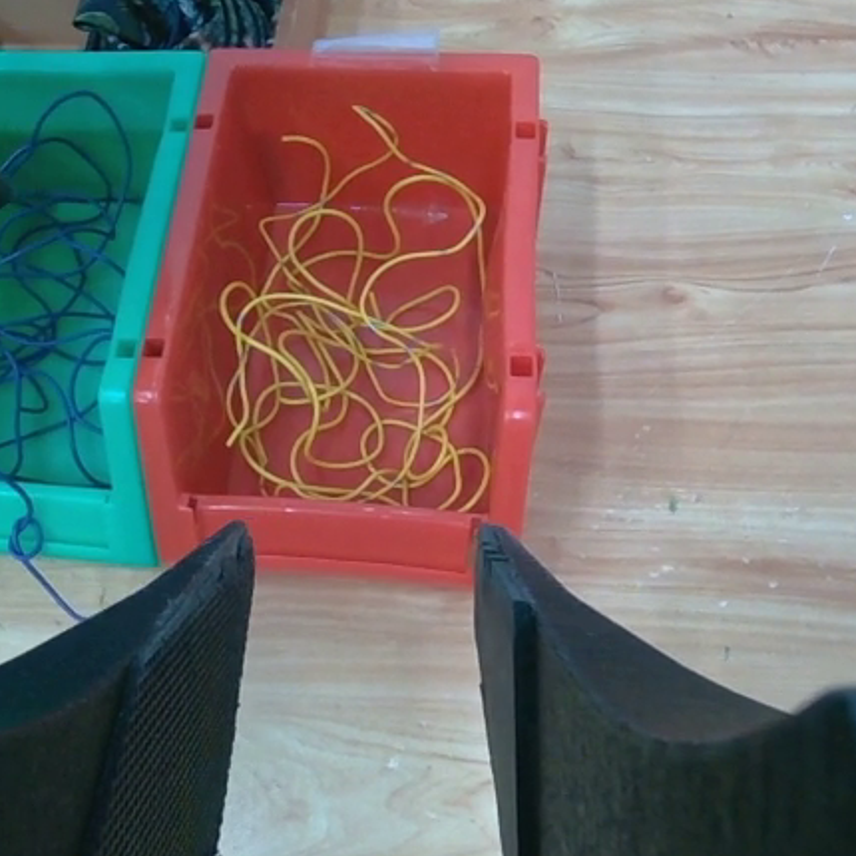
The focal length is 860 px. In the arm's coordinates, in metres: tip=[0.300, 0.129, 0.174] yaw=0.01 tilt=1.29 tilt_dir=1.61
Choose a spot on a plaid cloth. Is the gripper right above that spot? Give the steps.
Plaid cloth: pixel (152, 2)
Spot straight below the gripper: (423, 683)
Error right in the picture: about -0.103 m
Error up in the picture: about 0.257 m
Picture right, in the arm's axes = (cos(yaw), sin(yaw)) = (cos(0.01), sin(0.01)) = (1.000, 0.010)
Picture up, in the arm's axes = (-sin(yaw), cos(yaw)) = (-0.010, 1.000)
Move = error right * picture right + error up * picture up = -0.103 * (1.000, 0.010) + 0.257 * (-0.010, 1.000) = (-0.106, 0.256) m
Target = tip + move = (0.300, 0.129) + (-0.106, 0.256) = (0.194, 0.385) m
Distance to move = sqrt((-0.106)^2 + 0.256^2) = 0.277 m
Lined up (within 0.02 m)? 0.277 >= 0.02, so no
